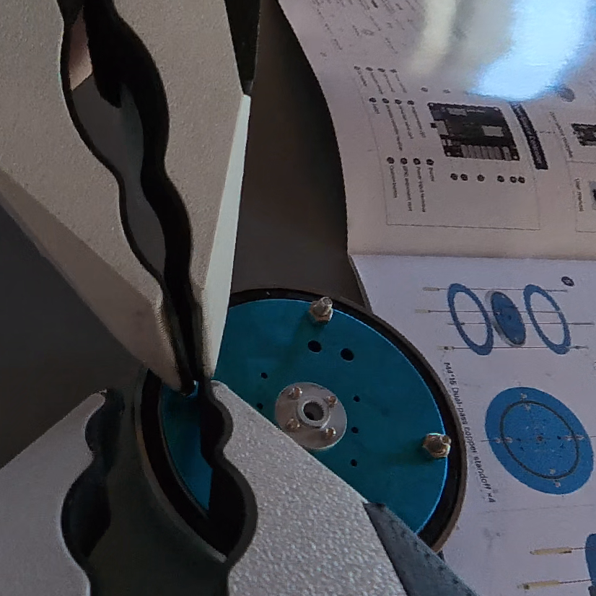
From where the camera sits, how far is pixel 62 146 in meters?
0.124

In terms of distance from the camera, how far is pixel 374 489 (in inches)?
5.99

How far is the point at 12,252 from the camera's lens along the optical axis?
19.1cm

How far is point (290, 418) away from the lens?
0.508ft

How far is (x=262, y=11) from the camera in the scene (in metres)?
0.328

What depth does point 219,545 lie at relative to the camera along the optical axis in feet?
0.422

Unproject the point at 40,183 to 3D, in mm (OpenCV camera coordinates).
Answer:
(-54, -23, 121)

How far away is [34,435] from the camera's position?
0.153m

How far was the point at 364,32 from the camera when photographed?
33.0cm

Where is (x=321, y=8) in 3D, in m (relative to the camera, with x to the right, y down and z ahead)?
(0.004, -0.134, 0.338)

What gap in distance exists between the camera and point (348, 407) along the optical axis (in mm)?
167
